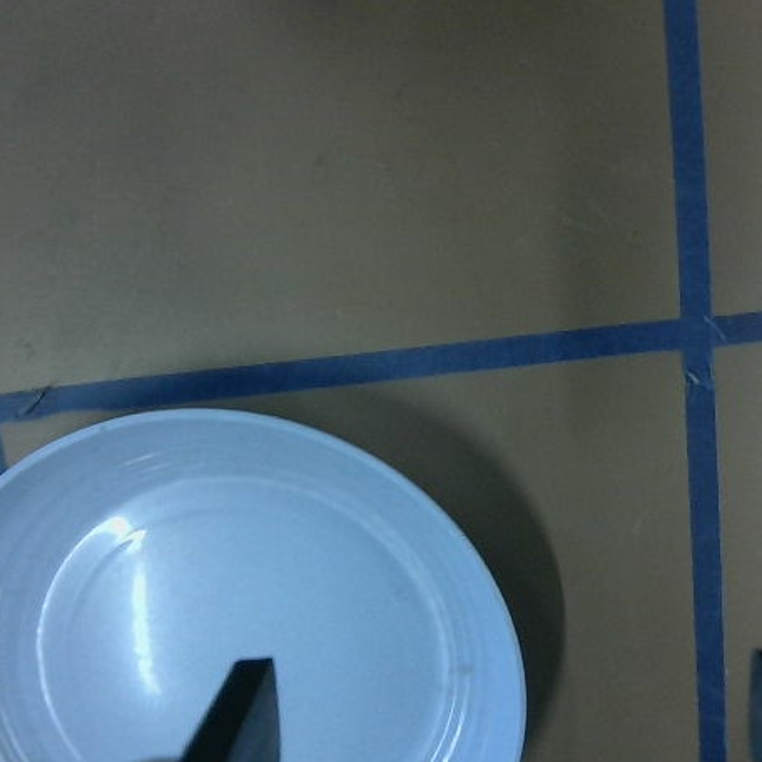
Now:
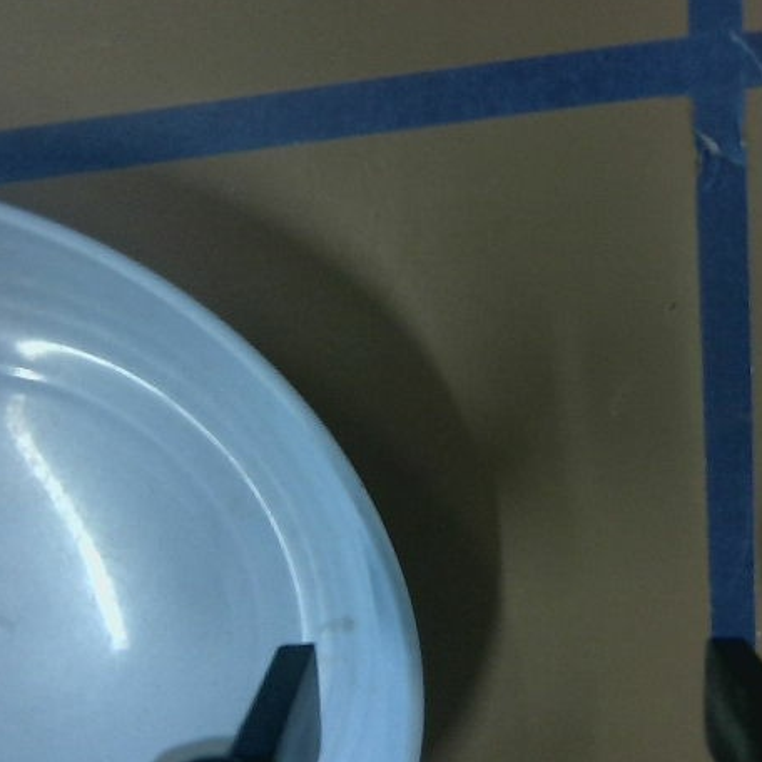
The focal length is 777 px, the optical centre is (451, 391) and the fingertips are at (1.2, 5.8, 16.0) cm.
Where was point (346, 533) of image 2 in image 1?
[473, 611]
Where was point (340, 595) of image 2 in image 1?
[466, 650]
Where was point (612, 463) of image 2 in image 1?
[635, 565]
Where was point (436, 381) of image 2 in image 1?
[530, 513]
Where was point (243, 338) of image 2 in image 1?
[418, 487]
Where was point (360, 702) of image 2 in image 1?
[474, 721]
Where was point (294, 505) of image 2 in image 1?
[441, 593]
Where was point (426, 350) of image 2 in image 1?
[525, 493]
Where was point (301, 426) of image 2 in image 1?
[452, 541]
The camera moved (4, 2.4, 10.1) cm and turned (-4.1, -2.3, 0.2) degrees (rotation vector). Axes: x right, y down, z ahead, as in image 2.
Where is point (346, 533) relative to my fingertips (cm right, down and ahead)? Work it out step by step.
In image 1: (473, 611)
Lens distortion: small
With the camera's turn undone = (473, 611) rotated by (4.1, 2.3, -0.2) degrees = (504, 552)
Parallax in x = 504 - 346 = 158 px
Pixels from centre = 504 - 451 = 53 px
Depth = (focal length * move right - pixels from centre * move ahead) / parallax = (777 * 4 - 53 * 10.1) / 158 = (3108 - 535.3) / 158 = 2572.7 / 158 = 16.3 cm
Right of the camera = (x - centre x) * depth / focal length = (346 - 451) * 16.3 / 777 = -2.2 cm
Down from the camera = (y - centre y) * depth / focal length = (533 - 391) * 16.3 / 777 = 3.0 cm
From the fingertips = (right, down, depth) - fingertips = (-2.2, 3.0, 16.3) - (1.2, 5.8, 16.0) = (-3.4, -2.8, 0.3) cm
Between the fingers? no
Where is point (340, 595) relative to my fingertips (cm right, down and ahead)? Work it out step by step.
In image 1: (466, 650)
Lens distortion: small
With the camera's turn undone = (466, 650) rotated by (4.1, 2.3, -0.2) degrees = (497, 590)
Parallax in x = 497 - 340 = 157 px
Pixels from centre = 497 - 451 = 46 px
Depth = (focal length * move right - pixels from centre * move ahead) / parallax = (777 * 4 - 46 * 10.1) / 157 = (3108 - 464.6) / 157 = 2643.4 / 157 = 16.8 cm
Right of the camera = (x - centre x) * depth / focal length = (340 - 451) * 16.8 / 777 = -2.4 cm
Down from the camera = (y - centre y) * depth / focal length = (595 - 391) * 16.8 / 777 = 4.4 cm
From the fingertips = (right, down, depth) - fingertips = (-2.4, 4.4, 16.8) - (1.2, 5.8, 16.0) = (-3.6, -1.4, 0.8) cm
Between the fingers? maybe
